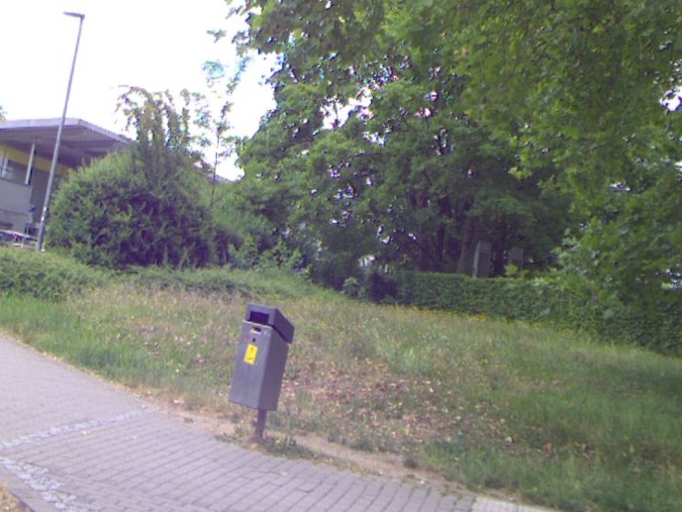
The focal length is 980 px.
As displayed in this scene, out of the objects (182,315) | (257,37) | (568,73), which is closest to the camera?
(257,37)

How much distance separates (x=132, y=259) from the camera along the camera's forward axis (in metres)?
21.1

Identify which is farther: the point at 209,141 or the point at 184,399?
the point at 209,141

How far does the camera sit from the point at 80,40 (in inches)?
867

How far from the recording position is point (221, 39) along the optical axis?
920 cm

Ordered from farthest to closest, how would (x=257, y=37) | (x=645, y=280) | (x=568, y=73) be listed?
(x=645, y=280), (x=568, y=73), (x=257, y=37)

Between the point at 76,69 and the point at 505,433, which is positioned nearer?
the point at 505,433

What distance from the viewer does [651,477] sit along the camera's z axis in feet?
30.9

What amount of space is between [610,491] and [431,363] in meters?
5.52

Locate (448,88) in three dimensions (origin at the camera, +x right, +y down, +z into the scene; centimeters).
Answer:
(377, -587, 3683)

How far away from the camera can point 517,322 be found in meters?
27.0

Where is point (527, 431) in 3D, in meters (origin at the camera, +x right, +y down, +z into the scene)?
(1.84, 1.72, 10.46)

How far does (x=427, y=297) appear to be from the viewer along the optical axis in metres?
29.5

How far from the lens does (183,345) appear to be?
13.5 meters

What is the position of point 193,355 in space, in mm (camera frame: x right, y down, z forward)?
(-1980, 1282, 12961)

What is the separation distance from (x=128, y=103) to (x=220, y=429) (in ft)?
52.6

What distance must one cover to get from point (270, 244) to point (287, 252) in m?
2.32

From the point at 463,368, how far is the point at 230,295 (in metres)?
7.75

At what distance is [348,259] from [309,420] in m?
25.2

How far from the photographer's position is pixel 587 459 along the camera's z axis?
9.87m

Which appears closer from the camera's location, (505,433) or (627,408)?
(505,433)

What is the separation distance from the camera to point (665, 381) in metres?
16.2

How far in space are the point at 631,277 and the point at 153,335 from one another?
6.53 metres
